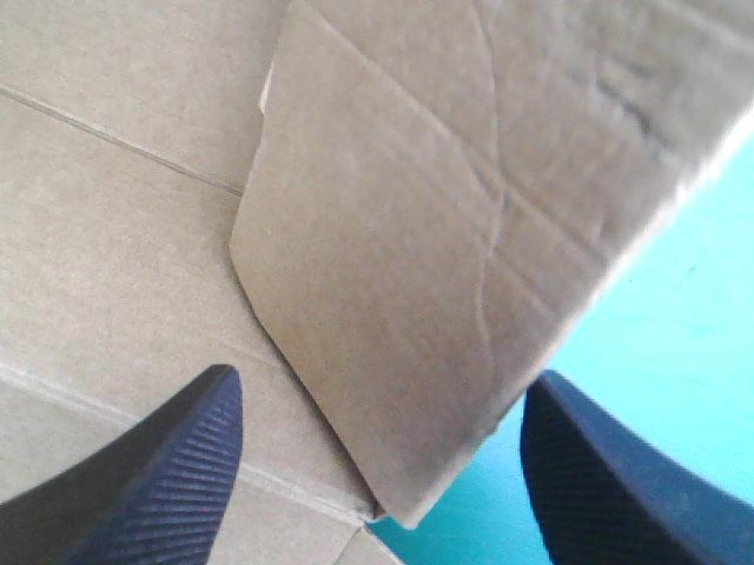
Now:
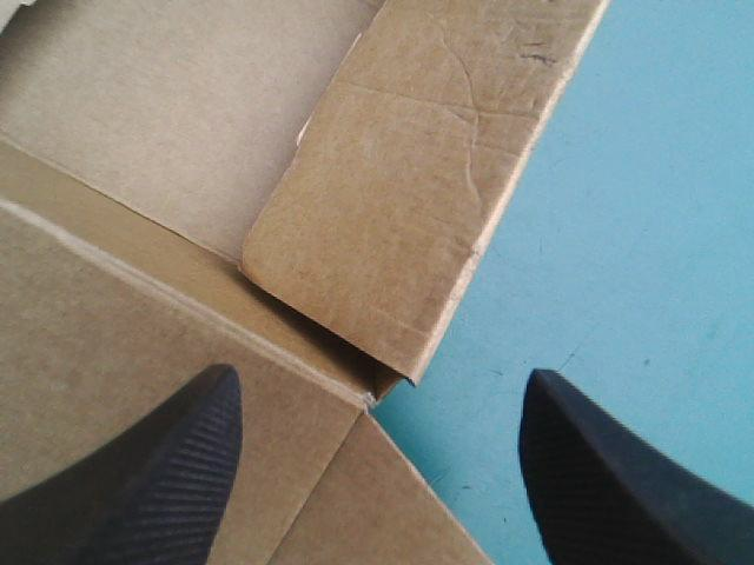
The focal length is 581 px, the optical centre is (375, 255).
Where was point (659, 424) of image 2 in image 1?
out of view
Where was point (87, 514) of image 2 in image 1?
on the gripper
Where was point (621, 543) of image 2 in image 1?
on the gripper
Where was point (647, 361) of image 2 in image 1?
out of view
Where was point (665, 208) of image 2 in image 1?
out of view
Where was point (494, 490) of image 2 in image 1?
hidden
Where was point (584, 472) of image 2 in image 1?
on the gripper
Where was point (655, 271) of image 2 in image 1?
out of view
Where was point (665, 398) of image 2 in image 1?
out of view
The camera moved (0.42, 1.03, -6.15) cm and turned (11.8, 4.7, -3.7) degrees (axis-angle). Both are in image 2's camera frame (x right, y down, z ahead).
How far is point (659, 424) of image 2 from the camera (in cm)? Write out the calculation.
In image 1: out of view, so can't triangulate
Depth by eye ≈ 28.7 cm
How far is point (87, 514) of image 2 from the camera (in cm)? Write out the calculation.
In image 1: it moves with the camera, so can't triangulate
Depth by eye ≈ 6.8 cm
